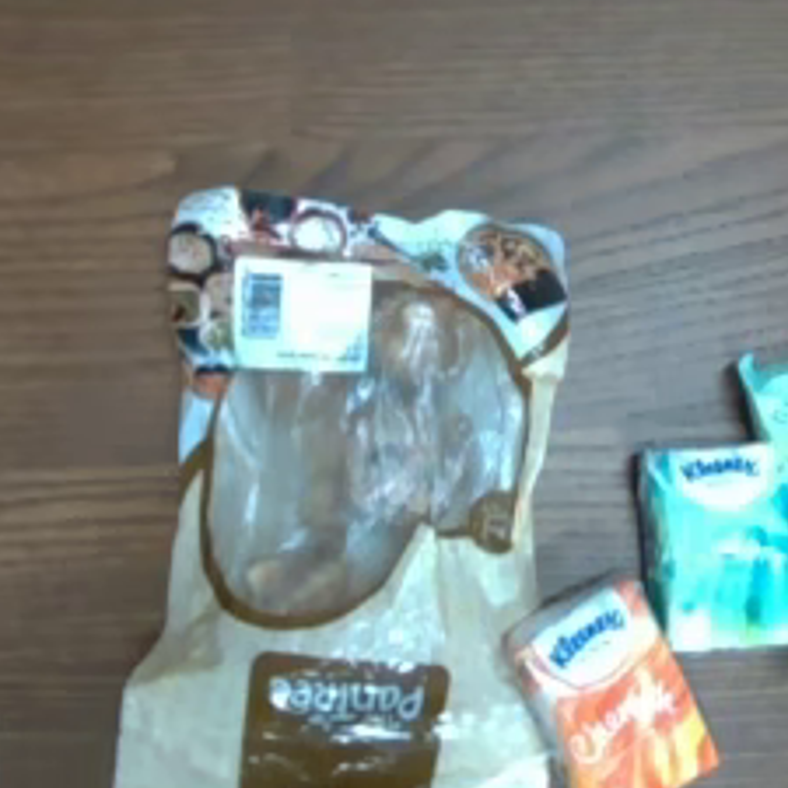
> I'd like to know the width of the barcode label seen at 299,295. Tell me briefly.
The barcode label seen at 299,295 is roughly 4.7 cm across.
